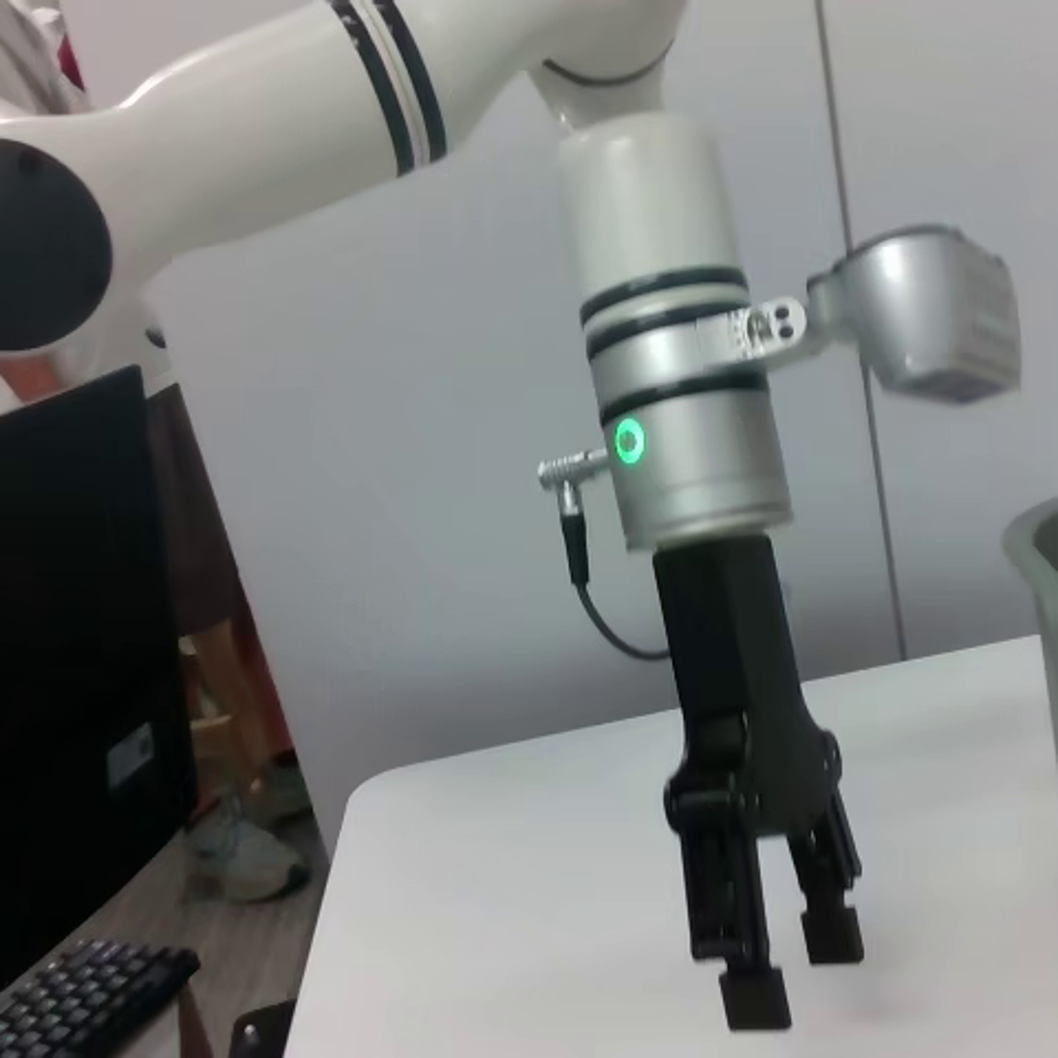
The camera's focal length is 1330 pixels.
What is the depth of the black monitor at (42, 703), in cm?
87.8
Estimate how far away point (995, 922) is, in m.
0.545
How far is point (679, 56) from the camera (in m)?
0.703
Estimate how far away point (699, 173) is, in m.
0.432
